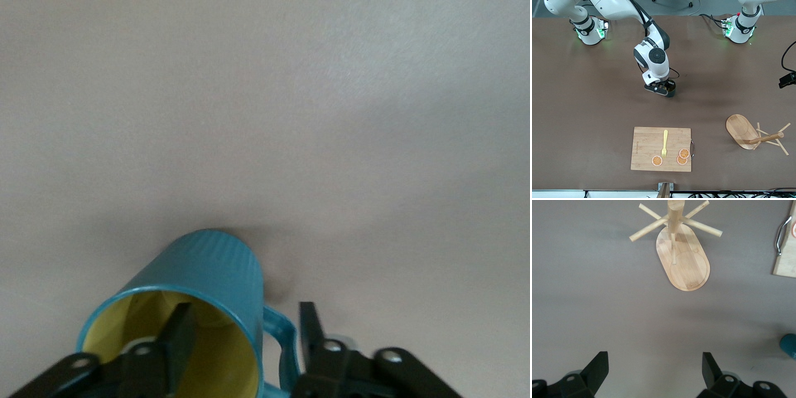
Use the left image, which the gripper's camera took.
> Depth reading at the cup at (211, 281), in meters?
That's 0.141 metres.
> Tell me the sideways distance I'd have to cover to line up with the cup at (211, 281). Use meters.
I'd say 0.014 metres to the left.
